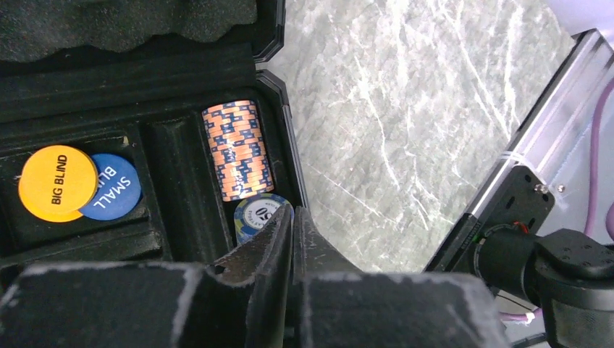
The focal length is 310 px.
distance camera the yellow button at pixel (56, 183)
21.4 cm
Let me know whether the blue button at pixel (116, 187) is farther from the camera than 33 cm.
no
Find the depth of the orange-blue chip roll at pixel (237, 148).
22.0 cm
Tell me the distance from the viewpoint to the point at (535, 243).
26.4 cm
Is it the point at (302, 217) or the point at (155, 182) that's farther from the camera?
the point at (155, 182)
